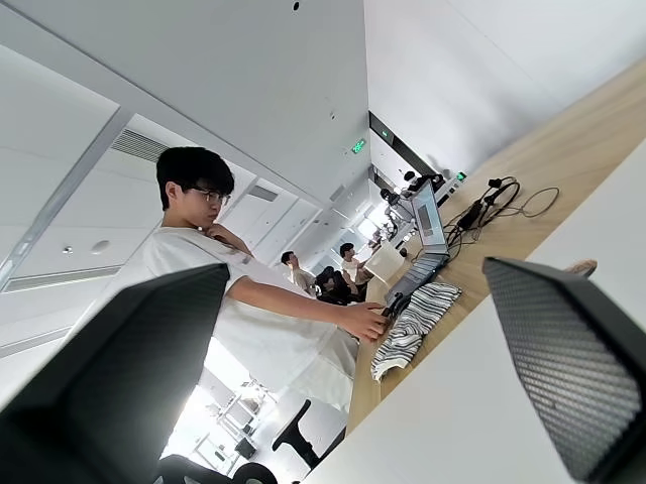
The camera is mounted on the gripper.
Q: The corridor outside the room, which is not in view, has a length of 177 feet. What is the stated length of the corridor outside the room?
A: 177 feet
Q: At what distance from the camera does the surface at (205, 257) appear, in centimetres? Just the number.
A: 89
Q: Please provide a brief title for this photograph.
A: Tilted view of an office workspace
Q: Distance from the shirt at (416, 321) to the surface at (163, 353), in centimetres? Just the number.
A: 66
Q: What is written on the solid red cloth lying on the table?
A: The cloth on the table is not solid red; it has dark and light stripes.
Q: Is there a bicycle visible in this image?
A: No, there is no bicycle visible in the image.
Q: nearer the camera? the shirt at (416, 321) or the surface at (364, 333)
A: shirt at (416, 321)
